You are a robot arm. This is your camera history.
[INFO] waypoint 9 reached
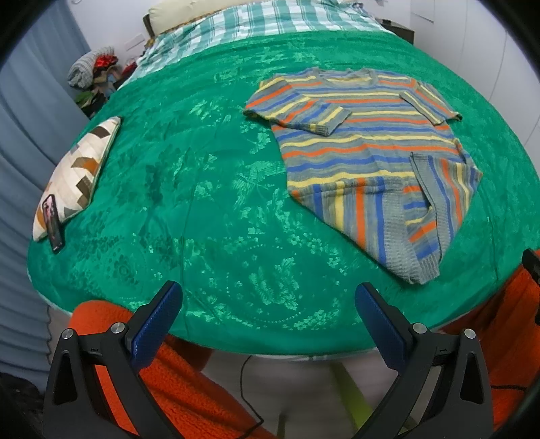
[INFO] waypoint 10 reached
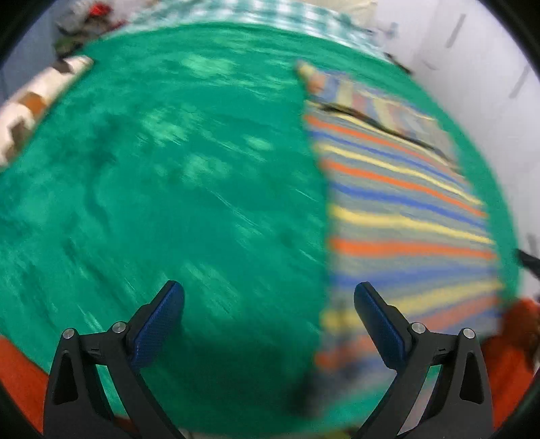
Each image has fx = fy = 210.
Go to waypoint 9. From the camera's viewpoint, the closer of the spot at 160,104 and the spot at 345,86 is the spot at 345,86.
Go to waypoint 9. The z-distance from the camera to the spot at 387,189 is twenty-three centimetres.
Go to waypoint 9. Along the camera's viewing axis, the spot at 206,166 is thirty-one centimetres out.
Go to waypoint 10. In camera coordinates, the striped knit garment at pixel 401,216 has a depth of seventeen centimetres.
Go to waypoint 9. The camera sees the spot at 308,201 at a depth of twenty-five centimetres.
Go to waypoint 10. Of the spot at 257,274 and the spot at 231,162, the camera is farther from the spot at 231,162.
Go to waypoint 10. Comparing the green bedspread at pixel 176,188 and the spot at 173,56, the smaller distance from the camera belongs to the green bedspread at pixel 176,188.
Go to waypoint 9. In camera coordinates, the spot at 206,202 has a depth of twenty-eight centimetres.
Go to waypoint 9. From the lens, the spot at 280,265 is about twenty-two centimetres away.
